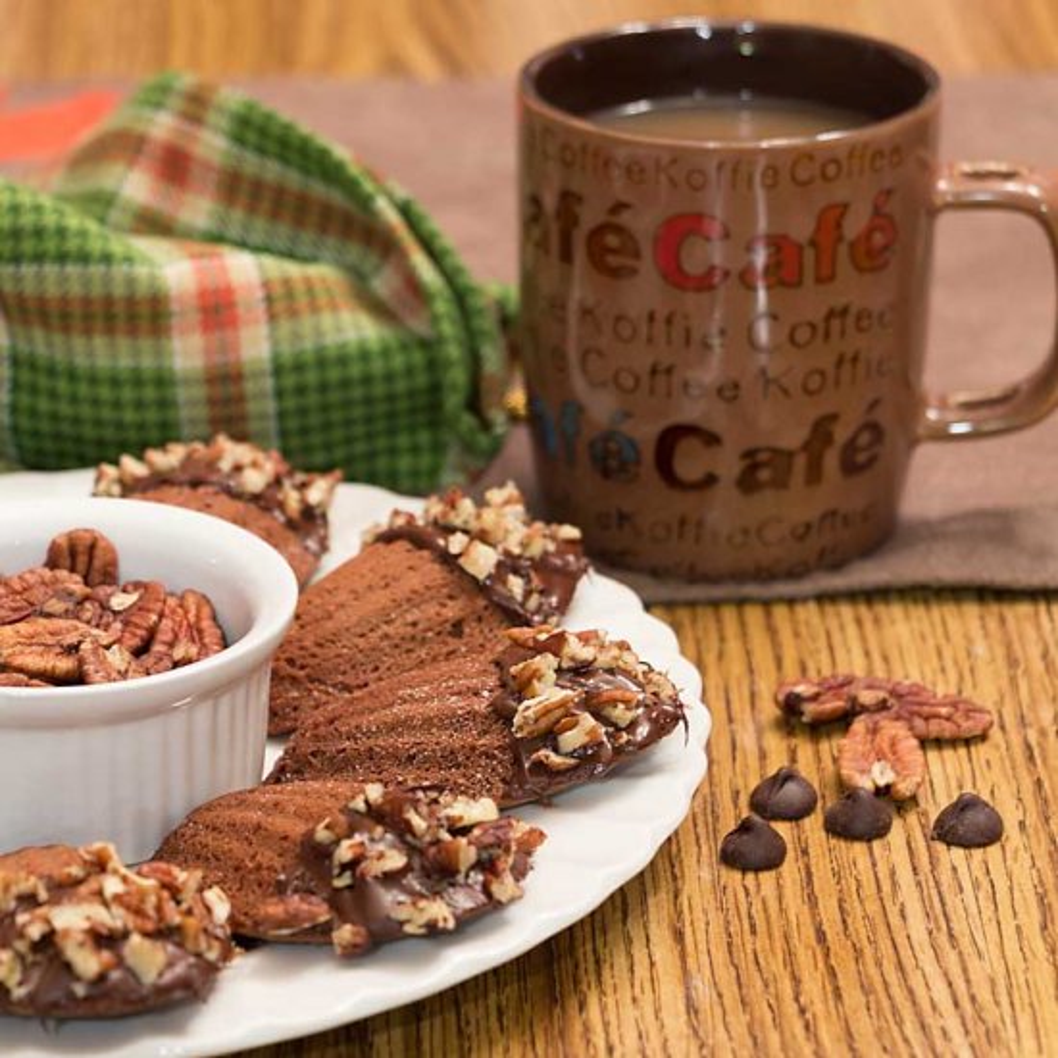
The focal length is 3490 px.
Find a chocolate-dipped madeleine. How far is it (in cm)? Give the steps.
Position in the image: (497, 722)
Endpoints: (281, 756), (678, 695)
Apparent size = sqrt((678 - 281)^2 + (756 - 695)^2) = 402 px
Real size: about 7.1 cm
Depth = focal length * real size / apparent size = 3490 * 7.1 / 402 = 61.6 cm
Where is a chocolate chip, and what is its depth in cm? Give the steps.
Position in the image: (783, 795)
Endpoints: (751, 801), (814, 791)
Apparent size = sqrt((814 - 751)^2 + (801 - 791)^2) = 64 px
Real size: about 1.2 cm
Depth = focal length * real size / apparent size = 3490 * 1.2 / 64 = 65.4 cm
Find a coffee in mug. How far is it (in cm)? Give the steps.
Position in the image: (728, 118)
Endpoints: (589, 120), (868, 118)
Apparent size = sqrt((868 - 589)^2 + (120 - 118)^2) = 279 px
Real size: about 5.9 cm
Depth = focal length * real size / apparent size = 3490 * 5.9 / 279 = 73.8 cm
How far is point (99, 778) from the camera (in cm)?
60.5
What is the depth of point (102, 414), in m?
0.757
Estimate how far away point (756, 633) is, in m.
0.720
